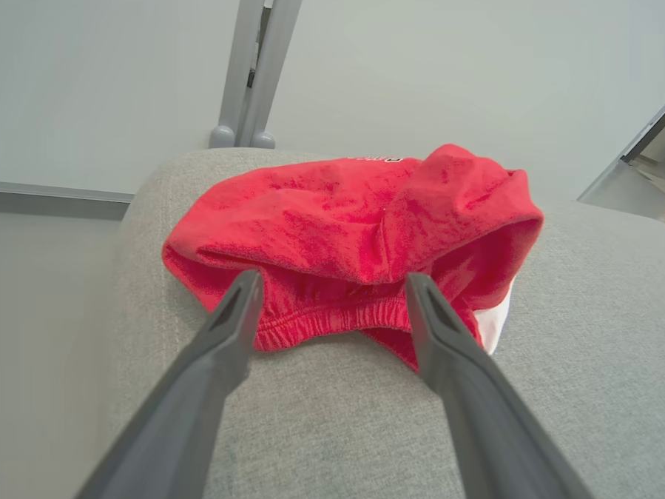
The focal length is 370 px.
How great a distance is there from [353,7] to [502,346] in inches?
20.59

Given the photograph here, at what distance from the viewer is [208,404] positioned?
0.072m

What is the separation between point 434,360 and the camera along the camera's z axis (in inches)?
3.36

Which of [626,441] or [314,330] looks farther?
[626,441]

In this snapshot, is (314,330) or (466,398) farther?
(314,330)

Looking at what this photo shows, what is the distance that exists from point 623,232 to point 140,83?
0.763 metres

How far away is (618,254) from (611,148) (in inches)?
26.73

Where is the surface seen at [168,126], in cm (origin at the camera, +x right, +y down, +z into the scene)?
(-26.5, -19.7, 57.6)

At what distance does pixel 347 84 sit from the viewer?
625 millimetres

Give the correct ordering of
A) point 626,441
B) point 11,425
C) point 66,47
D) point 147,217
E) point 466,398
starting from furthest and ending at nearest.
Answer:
point 66,47, point 11,425, point 147,217, point 626,441, point 466,398

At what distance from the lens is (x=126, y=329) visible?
0.237m

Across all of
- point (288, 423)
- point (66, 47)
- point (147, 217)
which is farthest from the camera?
point (66, 47)

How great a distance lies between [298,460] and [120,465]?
133 millimetres

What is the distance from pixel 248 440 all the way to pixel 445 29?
0.670 metres

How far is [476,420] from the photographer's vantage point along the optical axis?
0.222 feet

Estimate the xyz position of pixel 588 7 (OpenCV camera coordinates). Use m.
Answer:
(0.463, -0.437, 0.653)

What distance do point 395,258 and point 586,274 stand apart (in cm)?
31.8

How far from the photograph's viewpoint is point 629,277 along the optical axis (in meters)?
0.432

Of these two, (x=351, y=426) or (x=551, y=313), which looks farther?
(x=551, y=313)

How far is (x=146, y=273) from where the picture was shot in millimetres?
255

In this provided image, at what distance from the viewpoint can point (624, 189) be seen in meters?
2.924

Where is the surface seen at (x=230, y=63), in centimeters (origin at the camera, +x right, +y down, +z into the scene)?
(-15.4, -28.1, 54.2)

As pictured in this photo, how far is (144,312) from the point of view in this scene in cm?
23.5
